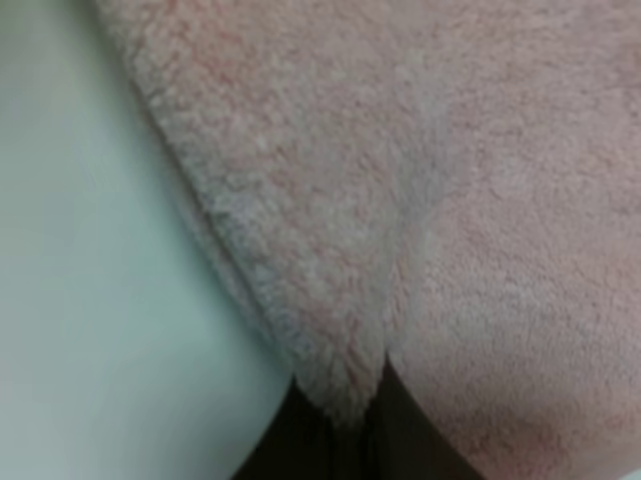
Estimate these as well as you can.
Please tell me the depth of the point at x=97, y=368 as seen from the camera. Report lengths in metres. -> 0.151
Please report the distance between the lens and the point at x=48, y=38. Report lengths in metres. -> 0.128
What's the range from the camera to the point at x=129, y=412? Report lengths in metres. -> 0.155
